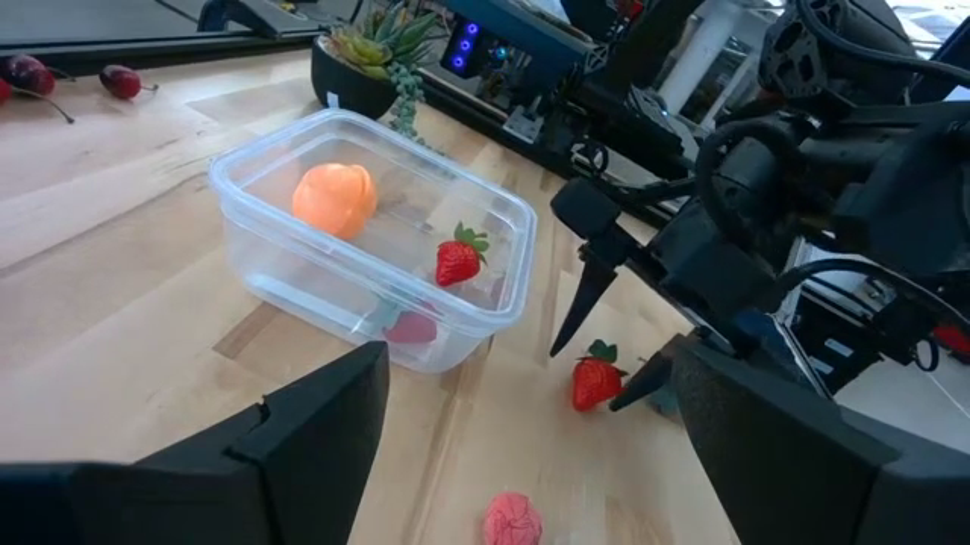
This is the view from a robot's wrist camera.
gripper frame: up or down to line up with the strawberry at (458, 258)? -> Down.
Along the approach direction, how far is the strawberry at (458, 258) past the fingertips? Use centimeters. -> 22.0 cm.
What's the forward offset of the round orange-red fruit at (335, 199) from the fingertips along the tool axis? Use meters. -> 0.215 m.
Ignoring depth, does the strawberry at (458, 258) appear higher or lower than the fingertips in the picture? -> Higher.
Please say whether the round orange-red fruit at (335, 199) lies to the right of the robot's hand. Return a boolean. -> False
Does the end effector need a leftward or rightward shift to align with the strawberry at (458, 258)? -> Left.
